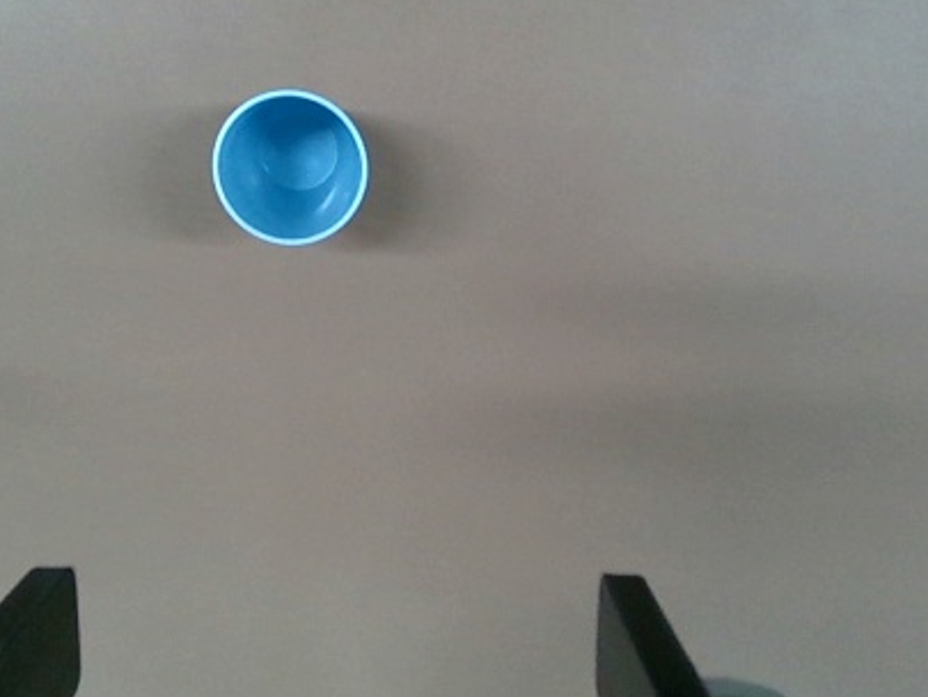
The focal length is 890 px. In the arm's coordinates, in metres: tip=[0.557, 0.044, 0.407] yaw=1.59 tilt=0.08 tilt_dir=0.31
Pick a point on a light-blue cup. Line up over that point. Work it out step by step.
Light-blue cup: pixel (289, 163)
Spot straight below the gripper: (366, 243)
Offset right in the image ≈ -0.046 m
Offset up in the image ≈ 0.051 m
Image right, in the arm's axes = (cos(yaw), sin(yaw)) = (cos(1.59), sin(1.59)) = (-0.019, 1.000)
Image up, in the arm's axes = (-sin(yaw), cos(yaw)) = (-1.000, -0.019)
Move = offset right × image right + offset up × image up = -0.046 × (-0.019, 1.000) + 0.051 × (-1.000, -0.019) = (-0.050, -0.047) m
Target = tip + move = (0.557, 0.044) + (-0.050, -0.047) = (0.507, -0.003) m
Distance to move = √((-0.050)² + (-0.047)²) = 0.069 m
Lined up already (within 0.02 m)? 0.069 ≥ 0.02, so no
